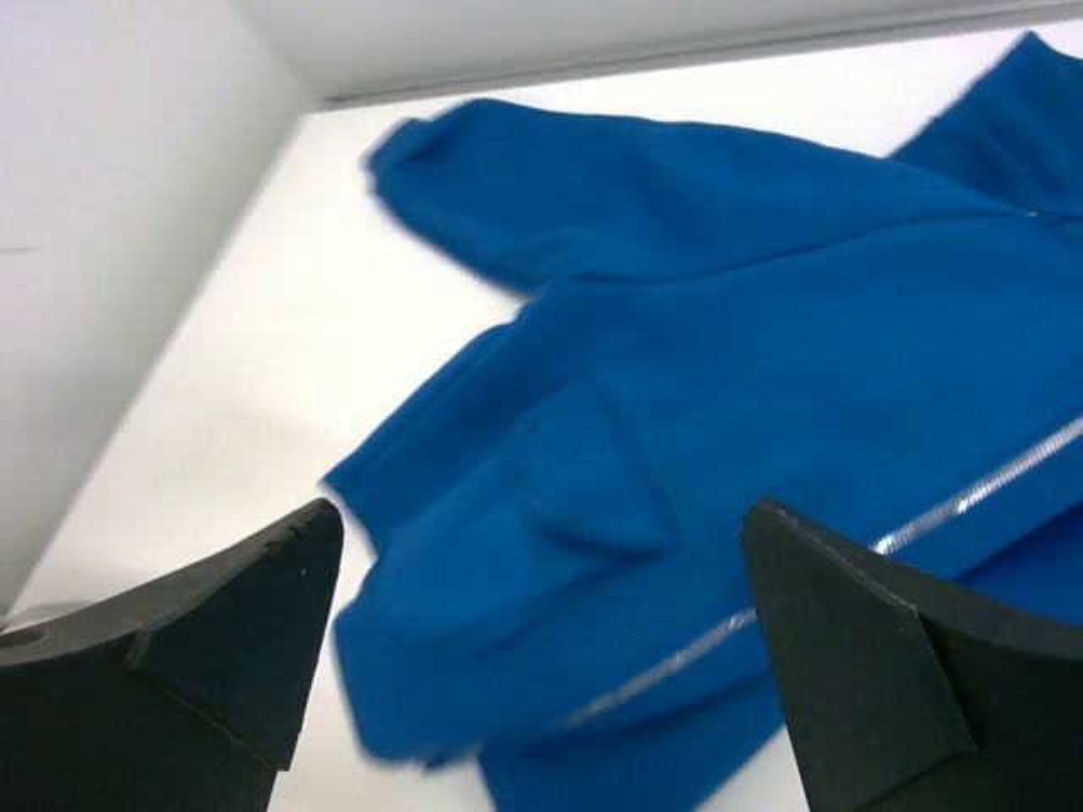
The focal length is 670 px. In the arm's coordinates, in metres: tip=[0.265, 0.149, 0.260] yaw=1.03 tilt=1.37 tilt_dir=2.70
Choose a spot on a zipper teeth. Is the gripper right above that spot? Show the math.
Zipper teeth: at (950, 515)
Where the gripper would land: (746, 666)
Gap right in the image ≈ 0.112 m
Gap up in the image ≈ 0.060 m
Image right, in the arm's axes = (cos(yaw), sin(yaw)) = (cos(1.03), sin(1.03)) = (0.515, 0.857)
Image up, in the arm's axes = (-sin(yaw), cos(yaw)) = (-0.857, 0.515)
Move = gap right * image right + gap up * image up = 0.112 * (0.515, 0.857) + 0.060 * (-0.857, 0.515) = (0.006, 0.127) m
Goal = tip + move = (0.265, 0.149) + (0.006, 0.127) = (0.271, 0.276) m
Length of the move = sqrt(0.006^2 + 0.127^2) = 0.127 m
Lined up (within 0.02 m)? 0.127 >= 0.02, so no
